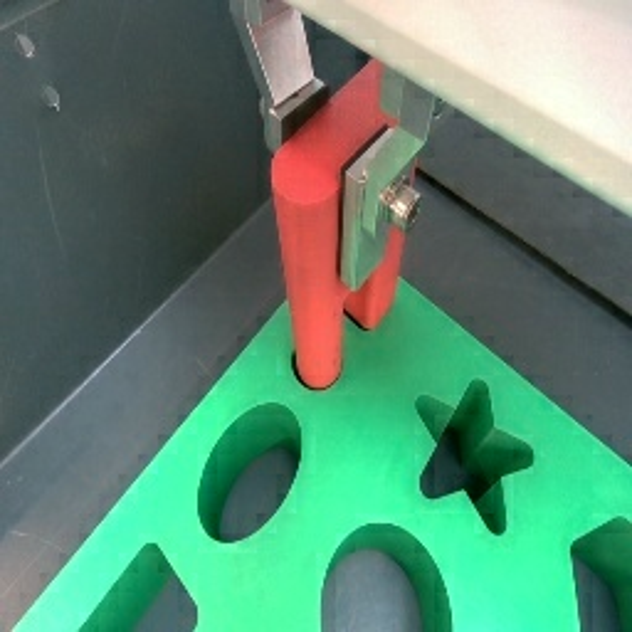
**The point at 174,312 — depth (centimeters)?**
27.5 centimeters.

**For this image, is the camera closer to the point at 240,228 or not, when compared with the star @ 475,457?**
No.

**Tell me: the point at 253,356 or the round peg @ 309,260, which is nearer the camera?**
The round peg @ 309,260.

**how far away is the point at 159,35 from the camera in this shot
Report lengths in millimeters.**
221 millimeters.

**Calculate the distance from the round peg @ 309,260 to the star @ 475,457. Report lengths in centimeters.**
14.3 centimeters.

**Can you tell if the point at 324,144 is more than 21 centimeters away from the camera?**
No.

